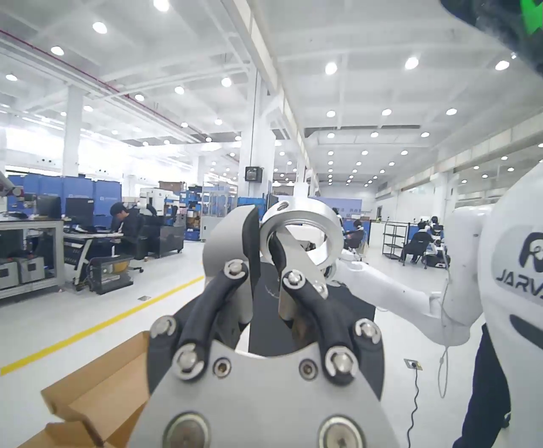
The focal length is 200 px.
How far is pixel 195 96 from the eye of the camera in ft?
16.73

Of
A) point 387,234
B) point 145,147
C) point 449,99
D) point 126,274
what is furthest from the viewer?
point 145,147

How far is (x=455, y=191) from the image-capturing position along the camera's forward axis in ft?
21.50

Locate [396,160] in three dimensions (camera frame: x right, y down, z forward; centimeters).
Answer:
(452.5, -229.6, 682.7)

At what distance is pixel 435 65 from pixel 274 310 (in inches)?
211.84

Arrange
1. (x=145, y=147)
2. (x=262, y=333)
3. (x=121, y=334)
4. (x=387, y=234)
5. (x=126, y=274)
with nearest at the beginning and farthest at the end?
(x=262, y=333), (x=121, y=334), (x=126, y=274), (x=387, y=234), (x=145, y=147)

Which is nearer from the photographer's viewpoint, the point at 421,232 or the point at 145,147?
the point at 421,232

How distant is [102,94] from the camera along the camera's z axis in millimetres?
4857

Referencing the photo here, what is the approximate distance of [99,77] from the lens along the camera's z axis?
430.7 cm

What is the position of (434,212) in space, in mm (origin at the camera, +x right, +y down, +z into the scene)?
(5726, -479, 6616)

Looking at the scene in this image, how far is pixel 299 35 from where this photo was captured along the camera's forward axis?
331.0cm

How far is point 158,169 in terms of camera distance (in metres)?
6.94

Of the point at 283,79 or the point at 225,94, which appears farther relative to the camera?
the point at 225,94

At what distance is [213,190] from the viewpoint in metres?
6.34

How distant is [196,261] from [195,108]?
429.2cm

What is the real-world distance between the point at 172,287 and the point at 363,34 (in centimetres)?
508.9

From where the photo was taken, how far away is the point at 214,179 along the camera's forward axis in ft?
23.68

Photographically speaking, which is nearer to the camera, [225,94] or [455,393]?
[455,393]

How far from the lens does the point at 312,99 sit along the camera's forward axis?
5.04 m

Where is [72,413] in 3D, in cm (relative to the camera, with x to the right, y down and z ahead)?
(-39.4, 38.2, 36.1)

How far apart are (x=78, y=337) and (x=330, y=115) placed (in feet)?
21.85

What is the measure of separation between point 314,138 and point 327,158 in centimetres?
82.9

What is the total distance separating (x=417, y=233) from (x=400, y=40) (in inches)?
169.43
